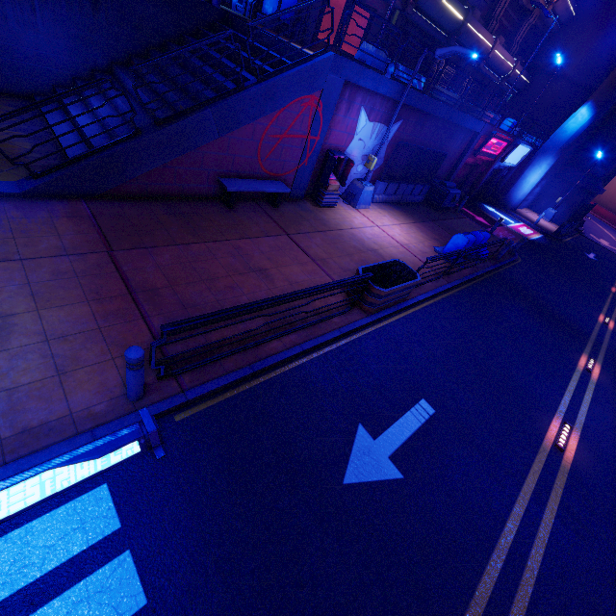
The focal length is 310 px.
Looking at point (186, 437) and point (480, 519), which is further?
point (480, 519)

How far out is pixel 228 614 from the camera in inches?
137

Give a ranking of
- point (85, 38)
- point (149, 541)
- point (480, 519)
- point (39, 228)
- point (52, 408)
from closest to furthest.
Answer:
point (149, 541), point (52, 408), point (480, 519), point (39, 228), point (85, 38)

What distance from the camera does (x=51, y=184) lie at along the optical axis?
711cm

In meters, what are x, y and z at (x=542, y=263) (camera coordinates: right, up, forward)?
(14.17, 2.71, 18.62)

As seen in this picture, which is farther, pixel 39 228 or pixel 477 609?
pixel 39 228

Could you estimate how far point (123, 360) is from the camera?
5.00m

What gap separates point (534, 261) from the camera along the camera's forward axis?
18.3m

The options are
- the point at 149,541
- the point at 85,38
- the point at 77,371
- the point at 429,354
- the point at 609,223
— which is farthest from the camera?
the point at 609,223

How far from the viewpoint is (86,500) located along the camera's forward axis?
12.3 feet

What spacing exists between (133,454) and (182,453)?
634mm

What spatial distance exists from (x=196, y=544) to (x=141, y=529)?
694 mm

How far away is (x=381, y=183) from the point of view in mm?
14672

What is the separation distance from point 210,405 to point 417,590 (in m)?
3.98

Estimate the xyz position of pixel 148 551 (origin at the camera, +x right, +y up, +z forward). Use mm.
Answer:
(-1875, -2860, 3625)

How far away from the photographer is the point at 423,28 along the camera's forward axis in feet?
58.3

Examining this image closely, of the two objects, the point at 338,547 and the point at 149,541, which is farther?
the point at 338,547

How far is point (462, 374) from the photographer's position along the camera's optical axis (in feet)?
26.5

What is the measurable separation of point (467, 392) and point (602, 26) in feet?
114

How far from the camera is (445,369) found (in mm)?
8008

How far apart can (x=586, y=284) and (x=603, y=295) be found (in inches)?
40.3

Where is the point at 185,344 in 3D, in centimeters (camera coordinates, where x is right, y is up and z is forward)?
(-224, -66, 562)

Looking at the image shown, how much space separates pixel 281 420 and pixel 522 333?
32.4 ft
